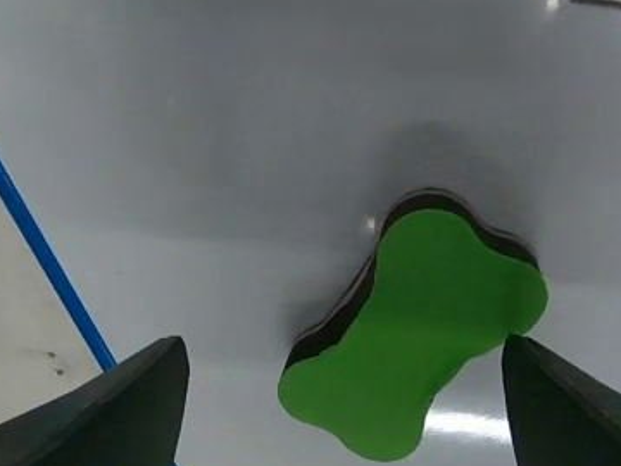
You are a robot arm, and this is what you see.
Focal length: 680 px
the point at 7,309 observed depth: 21.0 centimetres
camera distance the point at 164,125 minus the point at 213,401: -3.5 centimetres
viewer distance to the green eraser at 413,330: 16.0 centimetres
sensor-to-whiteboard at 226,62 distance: 16.2 centimetres
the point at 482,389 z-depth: 18.5 centimetres
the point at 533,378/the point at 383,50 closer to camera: the point at 533,378
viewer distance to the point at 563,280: 16.6 centimetres
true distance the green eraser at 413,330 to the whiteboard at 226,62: 7.7 centimetres
